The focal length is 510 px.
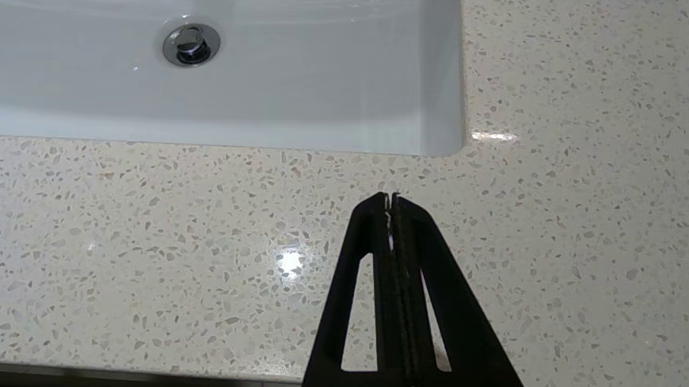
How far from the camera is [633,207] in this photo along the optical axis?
25.5 centimetres

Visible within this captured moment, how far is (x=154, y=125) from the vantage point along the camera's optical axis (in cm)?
47.1

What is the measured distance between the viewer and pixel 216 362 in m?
0.22

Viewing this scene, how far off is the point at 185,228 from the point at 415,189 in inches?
4.62

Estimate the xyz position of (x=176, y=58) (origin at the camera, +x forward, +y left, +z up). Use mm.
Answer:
(512, 164, 131)

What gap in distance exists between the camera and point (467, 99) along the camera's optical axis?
289 millimetres

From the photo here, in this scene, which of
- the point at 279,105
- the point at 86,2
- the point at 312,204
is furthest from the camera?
the point at 86,2

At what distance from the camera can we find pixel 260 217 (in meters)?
0.26

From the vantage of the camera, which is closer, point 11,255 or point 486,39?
point 11,255

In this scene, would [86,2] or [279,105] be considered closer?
[279,105]

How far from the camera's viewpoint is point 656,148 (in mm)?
272

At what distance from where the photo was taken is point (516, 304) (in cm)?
23.1

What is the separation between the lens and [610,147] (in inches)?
10.73

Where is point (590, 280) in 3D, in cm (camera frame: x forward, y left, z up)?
(23.6, -11.6, -4.1)

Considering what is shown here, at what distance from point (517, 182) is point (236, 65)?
0.33 m

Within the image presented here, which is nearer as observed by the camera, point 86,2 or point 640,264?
point 640,264

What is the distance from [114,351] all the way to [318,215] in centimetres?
11.2

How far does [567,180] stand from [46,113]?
0.46 m

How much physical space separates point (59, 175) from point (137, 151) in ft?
0.14

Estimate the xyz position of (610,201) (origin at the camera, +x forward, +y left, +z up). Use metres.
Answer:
(0.257, -0.135, -0.004)

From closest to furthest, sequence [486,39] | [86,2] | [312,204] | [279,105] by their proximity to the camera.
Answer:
[312,204] < [486,39] < [279,105] < [86,2]

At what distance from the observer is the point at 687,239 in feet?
0.81

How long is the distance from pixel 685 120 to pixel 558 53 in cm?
7.9
